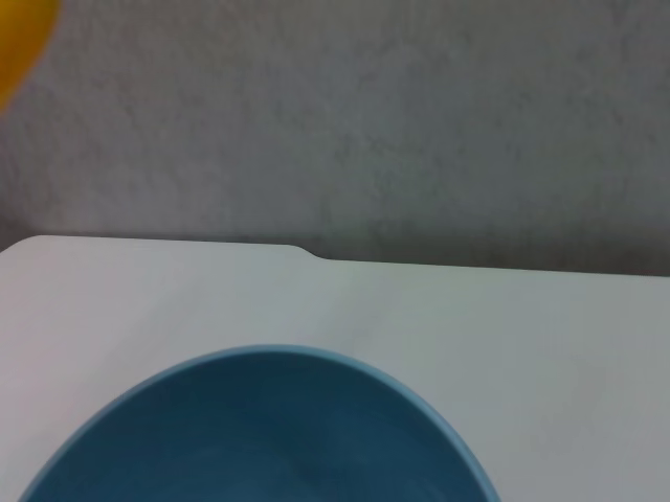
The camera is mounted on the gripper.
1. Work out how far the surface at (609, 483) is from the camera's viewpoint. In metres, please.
0.338 m
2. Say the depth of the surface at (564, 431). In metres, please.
0.374 m
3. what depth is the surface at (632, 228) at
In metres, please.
0.517 m
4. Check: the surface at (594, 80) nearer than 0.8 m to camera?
yes
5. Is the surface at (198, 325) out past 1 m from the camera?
no
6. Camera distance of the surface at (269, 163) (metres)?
0.629 m
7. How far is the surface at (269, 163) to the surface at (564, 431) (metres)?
0.379 m
